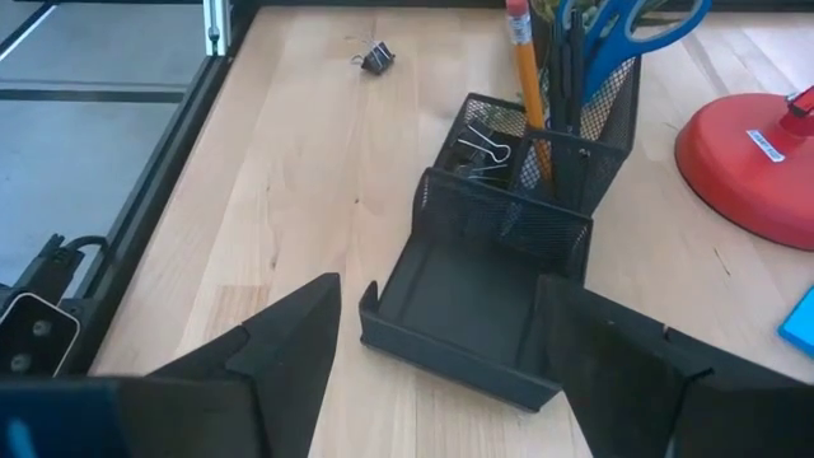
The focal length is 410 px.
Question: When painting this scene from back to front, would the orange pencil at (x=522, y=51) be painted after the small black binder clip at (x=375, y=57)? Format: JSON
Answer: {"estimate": "yes"}

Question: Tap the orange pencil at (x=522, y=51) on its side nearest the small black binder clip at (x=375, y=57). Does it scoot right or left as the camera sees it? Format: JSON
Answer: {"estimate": "right"}

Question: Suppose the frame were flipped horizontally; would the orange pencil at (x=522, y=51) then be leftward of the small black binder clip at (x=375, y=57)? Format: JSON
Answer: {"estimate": "yes"}

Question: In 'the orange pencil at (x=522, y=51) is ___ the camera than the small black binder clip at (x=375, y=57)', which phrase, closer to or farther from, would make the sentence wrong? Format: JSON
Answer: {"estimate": "farther from"}

